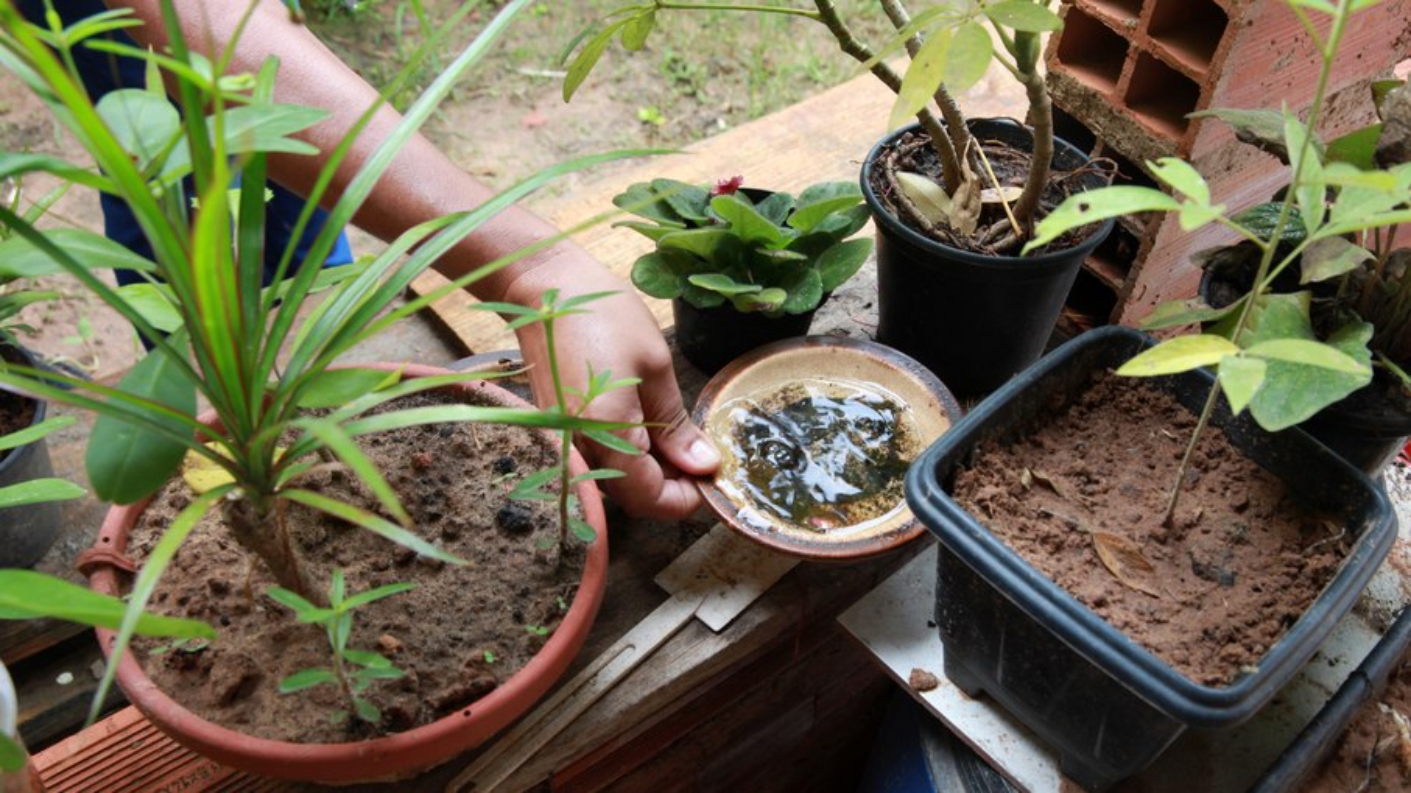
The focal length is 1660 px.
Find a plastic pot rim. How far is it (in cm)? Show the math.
Location: (1094, 625)
Edges: (907, 485), (1318, 644)
Size in pixels = √((1318 − 907)² + (644 − 485)²) = 441 px
True size ≈ 26.0 cm
Distance = focal length × true size ÷ size in pixels = 1660 × 26.0 ÷ 441 = 97.9 cm
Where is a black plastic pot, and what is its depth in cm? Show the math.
Location: (971, 287)
Edges: (943, 380), (1014, 122)
Size in pixels = √((1014 − 943)² + (380 − 122)²) = 268 px
True size ≈ 20.9 cm
Distance = focal length × true size ÷ size in pixels = 1660 × 20.9 ÷ 268 = 129.5 cm
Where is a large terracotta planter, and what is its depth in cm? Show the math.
Location: (383, 748)
Edges: (150, 715), (594, 617)
Size in pixels = √((594 − 150)² + (715 − 617)²) = 455 px
True size ≈ 28.2 cm
Distance = focal length × true size ÷ size in pixels = 1660 × 28.2 ÷ 455 = 102.9 cm
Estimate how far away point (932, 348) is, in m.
1.329
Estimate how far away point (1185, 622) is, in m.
1.023
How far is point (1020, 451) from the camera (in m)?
1.128
